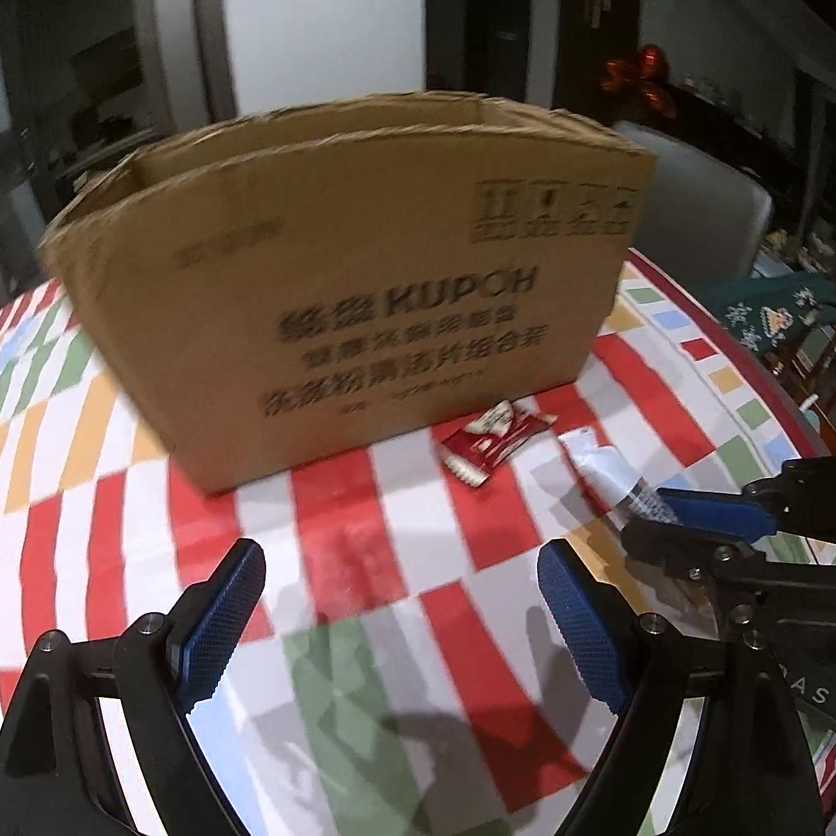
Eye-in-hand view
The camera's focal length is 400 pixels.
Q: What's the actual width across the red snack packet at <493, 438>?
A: 2.6cm
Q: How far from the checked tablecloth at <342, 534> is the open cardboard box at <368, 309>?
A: 10.1cm
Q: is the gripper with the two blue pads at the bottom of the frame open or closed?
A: It's open, with a wide gap between the two pads.
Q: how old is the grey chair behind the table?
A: can't tell from the photo
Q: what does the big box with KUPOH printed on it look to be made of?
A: brown corrugated cardboard
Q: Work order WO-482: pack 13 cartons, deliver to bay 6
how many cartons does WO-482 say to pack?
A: 13 cartons
